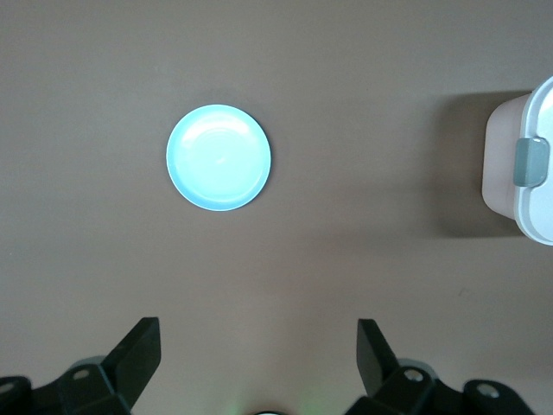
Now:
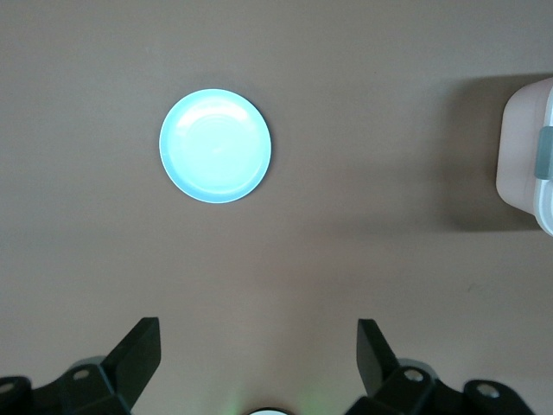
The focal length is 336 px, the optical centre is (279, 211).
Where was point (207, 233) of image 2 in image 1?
[210, 239]
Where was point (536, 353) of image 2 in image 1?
[526, 355]
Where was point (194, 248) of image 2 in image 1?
[198, 254]
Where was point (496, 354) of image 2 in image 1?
[488, 357]
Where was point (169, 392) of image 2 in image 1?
[172, 396]
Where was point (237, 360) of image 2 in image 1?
[238, 363]
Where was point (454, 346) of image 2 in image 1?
[447, 349]
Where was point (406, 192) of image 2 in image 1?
[398, 200]
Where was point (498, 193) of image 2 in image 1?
[484, 201]
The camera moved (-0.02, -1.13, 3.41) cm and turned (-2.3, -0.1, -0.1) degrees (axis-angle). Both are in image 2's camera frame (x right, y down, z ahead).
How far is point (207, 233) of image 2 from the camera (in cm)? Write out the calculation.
Match in image 1: (210, 239)
Lens distortion: small
Without the rotation = (210, 239) rotated by (2.3, 0.1, 0.1) degrees = (211, 225)
Disparity in y = 225 - 233 = -8 px, too small to triangulate
Depth by eye: about 60.3 cm
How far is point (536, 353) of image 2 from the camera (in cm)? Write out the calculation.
Match in image 1: (526, 355)
Lens distortion: small
Without the rotation = (526, 355) rotated by (2.3, 0.1, 0.1) degrees = (523, 340)
Disparity in x = 523 - 536 = -13 px
Pixels from centre = 523 - 279 = 244 px
Depth = (focal length * move right - pixels from centre * move ahead) / disparity = (336 * (-0.02) - 244 * 3.41) / (-13) = (-6.72 - 832.04) / (-13) = -838.76 / (-13) = 64.5 cm
